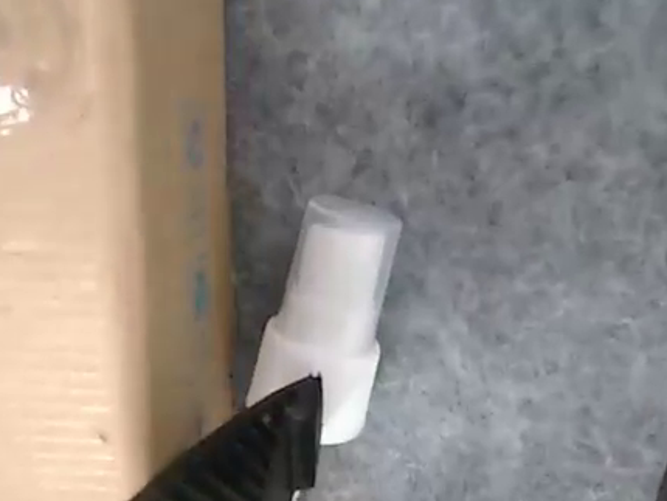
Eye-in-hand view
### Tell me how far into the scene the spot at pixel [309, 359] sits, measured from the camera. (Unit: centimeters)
13 centimeters

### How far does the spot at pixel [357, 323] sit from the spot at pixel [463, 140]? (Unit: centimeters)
4 centimeters

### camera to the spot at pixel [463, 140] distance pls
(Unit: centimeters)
13 centimeters

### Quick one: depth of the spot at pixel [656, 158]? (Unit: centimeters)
13 centimeters

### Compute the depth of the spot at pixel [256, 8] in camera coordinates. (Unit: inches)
5 inches

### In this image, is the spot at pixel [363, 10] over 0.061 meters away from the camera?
Yes

